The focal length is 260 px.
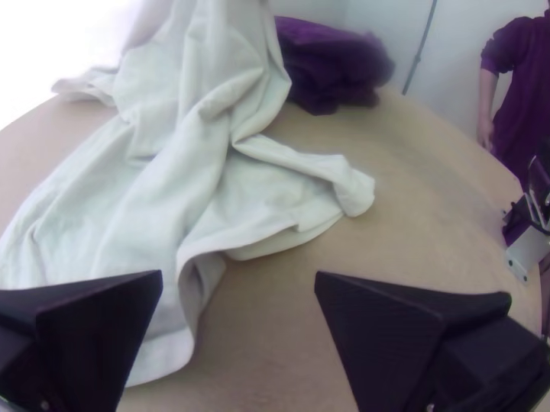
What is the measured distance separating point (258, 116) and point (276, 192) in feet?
0.229

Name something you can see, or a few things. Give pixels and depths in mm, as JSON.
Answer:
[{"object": "t-shirt", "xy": [149, 184], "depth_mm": 167}]

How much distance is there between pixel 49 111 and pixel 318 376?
0.426 meters

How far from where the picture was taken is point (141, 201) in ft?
0.524

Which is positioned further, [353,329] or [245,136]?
[245,136]

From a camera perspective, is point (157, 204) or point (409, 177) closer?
point (157, 204)

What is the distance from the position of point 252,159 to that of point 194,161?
52 millimetres

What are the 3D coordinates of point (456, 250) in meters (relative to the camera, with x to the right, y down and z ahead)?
(0.180, 0.042, 0.211)

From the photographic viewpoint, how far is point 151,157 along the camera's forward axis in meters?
0.208

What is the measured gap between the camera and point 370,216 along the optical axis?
216mm

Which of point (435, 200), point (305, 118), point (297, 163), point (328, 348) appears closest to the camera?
point (328, 348)

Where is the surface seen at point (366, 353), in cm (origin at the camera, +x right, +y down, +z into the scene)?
(3.1, 4.6, 7.1)

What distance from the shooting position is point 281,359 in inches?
5.17

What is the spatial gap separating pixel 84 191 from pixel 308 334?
0.202 metres

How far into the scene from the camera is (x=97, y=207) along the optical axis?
168 mm

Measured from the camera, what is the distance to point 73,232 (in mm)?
147

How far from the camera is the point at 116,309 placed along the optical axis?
0.064 meters

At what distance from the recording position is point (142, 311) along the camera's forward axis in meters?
0.082
